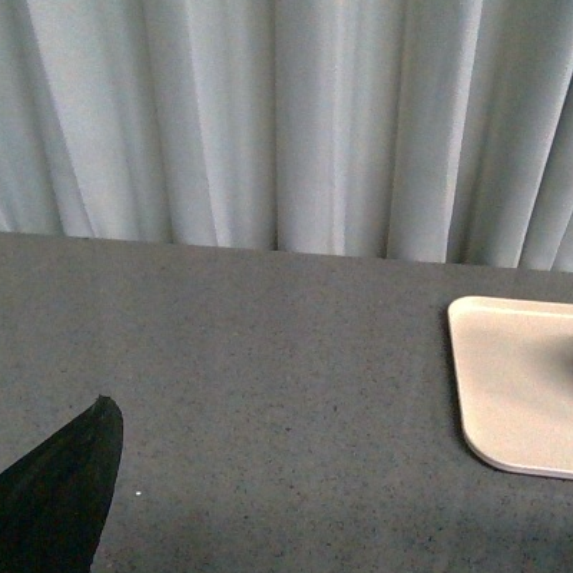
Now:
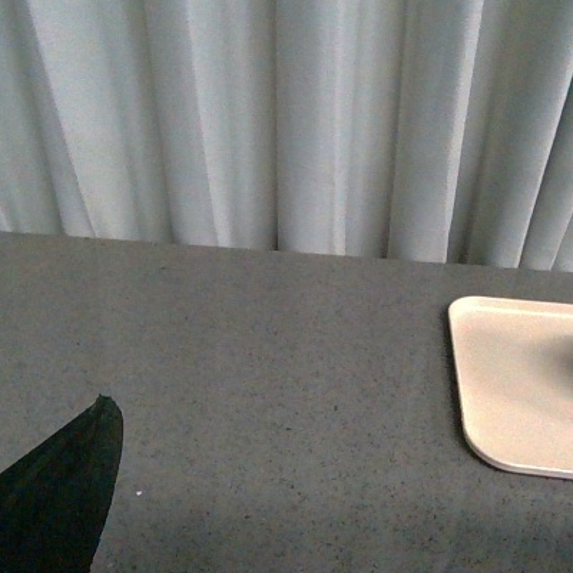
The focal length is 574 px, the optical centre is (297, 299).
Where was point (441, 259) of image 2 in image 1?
[441, 259]
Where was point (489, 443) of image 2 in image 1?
[488, 443]
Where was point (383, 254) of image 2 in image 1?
[382, 254]
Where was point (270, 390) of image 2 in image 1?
[269, 390]
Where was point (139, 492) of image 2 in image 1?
[138, 492]
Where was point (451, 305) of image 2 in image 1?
[451, 305]
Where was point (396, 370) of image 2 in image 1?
[395, 370]
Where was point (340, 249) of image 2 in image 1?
[339, 250]
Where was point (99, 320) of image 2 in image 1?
[98, 320]
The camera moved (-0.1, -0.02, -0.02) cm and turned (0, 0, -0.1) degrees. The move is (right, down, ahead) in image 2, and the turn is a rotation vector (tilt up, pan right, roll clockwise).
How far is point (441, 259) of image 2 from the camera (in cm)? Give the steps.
Same point in image 1: (441, 259)
Lens distortion: small
Corrected for the turn = (441, 259) rotated by (0, 0, 0.1) degrees = (441, 259)
Disparity in x = 441 − 441 = 0 px, too small to triangulate
Depth by eye ≈ 68.7 cm
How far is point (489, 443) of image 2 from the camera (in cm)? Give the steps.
Same point in image 1: (488, 443)
Lens distortion: small
Corrected for the turn = (488, 443) rotated by (0, 0, 0.1) degrees = (488, 443)
Disparity in x = 488 − 489 = -1 px, too small to triangulate
Depth by eye ≈ 42.2 cm
